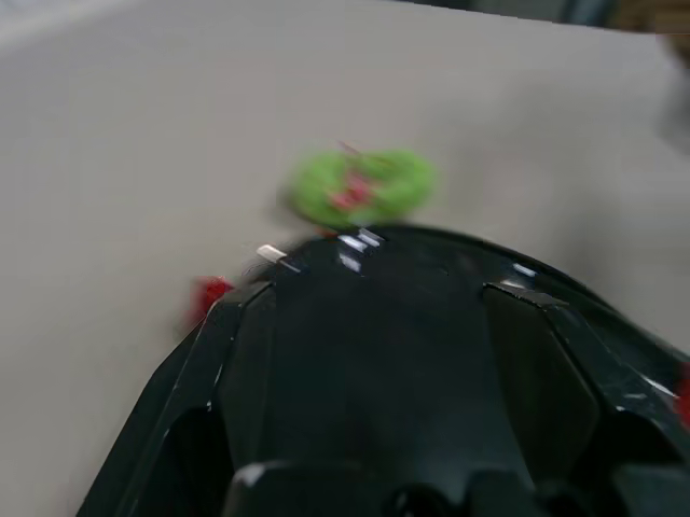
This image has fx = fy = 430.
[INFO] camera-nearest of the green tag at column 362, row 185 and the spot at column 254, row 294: the spot at column 254, row 294
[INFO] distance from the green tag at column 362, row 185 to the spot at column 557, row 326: 17.6 cm
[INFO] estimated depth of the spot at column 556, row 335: 7.2 cm
